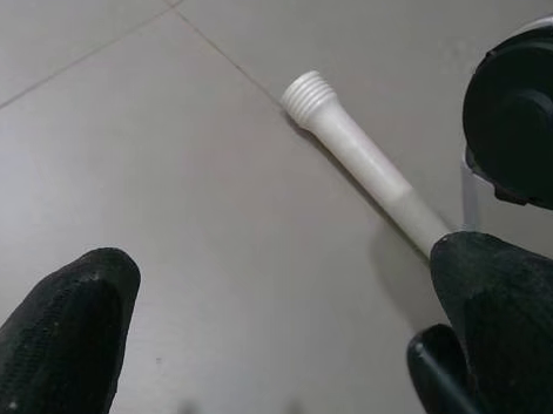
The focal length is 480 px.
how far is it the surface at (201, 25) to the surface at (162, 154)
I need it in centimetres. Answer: about 19.2 centimetres
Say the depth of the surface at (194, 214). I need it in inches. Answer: about 20.4 inches
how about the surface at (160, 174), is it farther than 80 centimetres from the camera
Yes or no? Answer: no
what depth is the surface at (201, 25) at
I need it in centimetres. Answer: about 61.1 centimetres
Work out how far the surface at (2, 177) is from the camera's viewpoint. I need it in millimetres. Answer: about 498 millimetres
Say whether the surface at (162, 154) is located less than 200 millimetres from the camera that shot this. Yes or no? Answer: no
